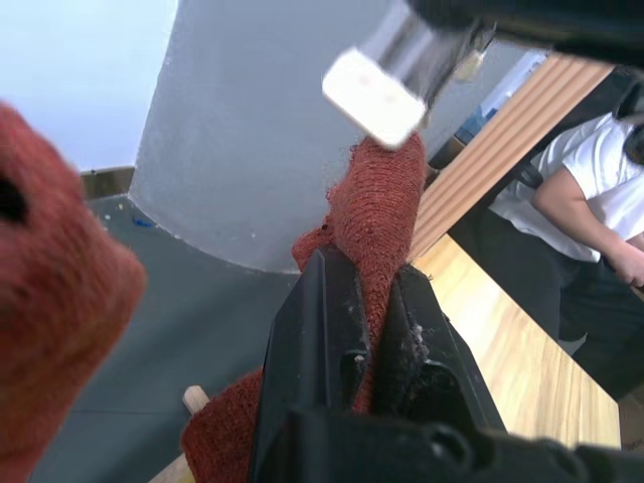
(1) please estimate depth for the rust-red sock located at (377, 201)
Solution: 8.4 centimetres
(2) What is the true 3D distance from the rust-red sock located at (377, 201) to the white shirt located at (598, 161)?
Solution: 108.4 centimetres
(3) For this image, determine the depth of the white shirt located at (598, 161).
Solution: 92.9 centimetres
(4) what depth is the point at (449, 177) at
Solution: 40.2 centimetres
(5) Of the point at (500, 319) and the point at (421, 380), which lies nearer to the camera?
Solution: The point at (421, 380)
